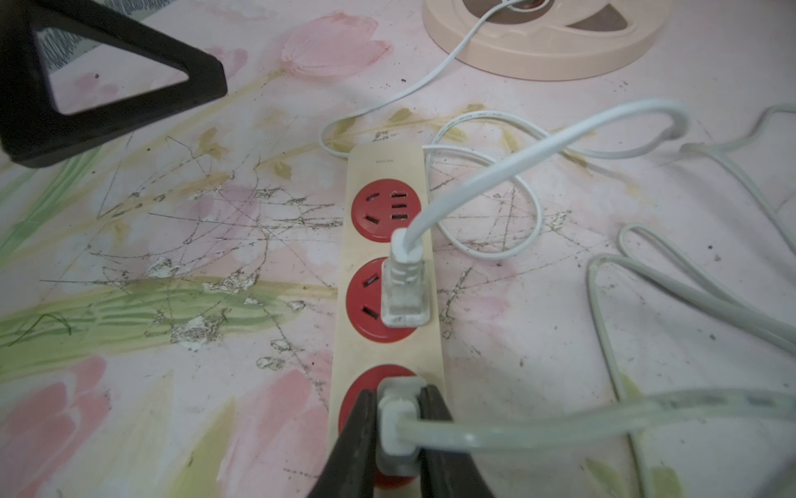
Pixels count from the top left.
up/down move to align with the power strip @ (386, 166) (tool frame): 53 millimeters up
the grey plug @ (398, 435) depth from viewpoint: 74 millimeters
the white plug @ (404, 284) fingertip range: 38 millimeters
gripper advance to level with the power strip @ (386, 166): 101 millimeters
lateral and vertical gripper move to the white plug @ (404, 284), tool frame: 3 millimeters to the right / 33 millimeters up
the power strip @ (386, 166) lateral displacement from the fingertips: 6 millimeters to the left
